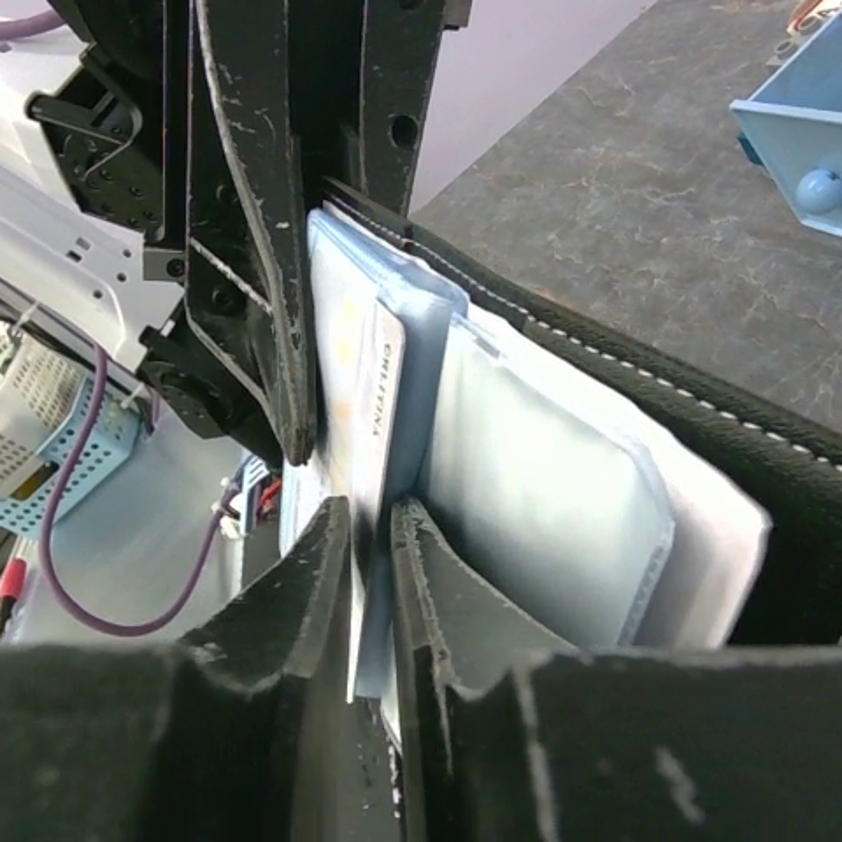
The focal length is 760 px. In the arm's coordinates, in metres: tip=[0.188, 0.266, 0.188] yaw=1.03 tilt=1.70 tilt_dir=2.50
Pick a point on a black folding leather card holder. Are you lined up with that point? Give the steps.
Black folding leather card holder: at (797, 492)
Spot straight below the gripper: (737, 800)
Gap right in the picture ≈ 0.070 m
Gap up in the picture ≈ -0.048 m (measured in the arm's xy plane; from this camera angle, the point appears above the landing spot)
Picture right, in the arm's axes = (cos(yaw), sin(yaw)) = (cos(1.03), sin(1.03)) = (0.515, 0.857)
Picture up, in the arm's axes = (-sin(yaw), cos(yaw)) = (-0.857, 0.515)
Move = gap right × picture right + gap up × picture up = 0.070 × (0.515, 0.857) + (-0.048) × (-0.857, 0.515) = (0.077, 0.035) m
Target = tip + move = (0.188, 0.266) + (0.077, 0.035) = (0.265, 0.301) m
Length of the move = √(0.077² + 0.035²) = 0.085 m
Lined up (within 0.02 m)? 0.085 ≥ 0.02, so no
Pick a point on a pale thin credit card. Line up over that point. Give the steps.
Pale thin credit card: at (374, 413)
Spot straight below the gripper: (737, 800)
Gap right in the picture ≈ 0.015 m (measured in the arm's xy plane; from this camera angle, the point appears left of the landing spot)
Gap up in the picture ≈ 0.002 m
Picture right, in the arm's axes = (cos(yaw), sin(yaw)) = (cos(1.03), sin(1.03)) = (0.515, 0.857)
Picture up, in the arm's axes = (-sin(yaw), cos(yaw)) = (-0.857, 0.515)
Move = gap right × picture right + gap up × picture up = 0.015 × (0.515, 0.857) + 0.002 × (-0.857, 0.515) = (0.006, 0.014) m
Target = tip + move = (0.188, 0.266) + (0.006, 0.014) = (0.194, 0.280) m
Length of the move = √(0.006² + 0.014²) = 0.015 m
Already lined up (within 0.02 m)? 0.015 < 0.02, so yes
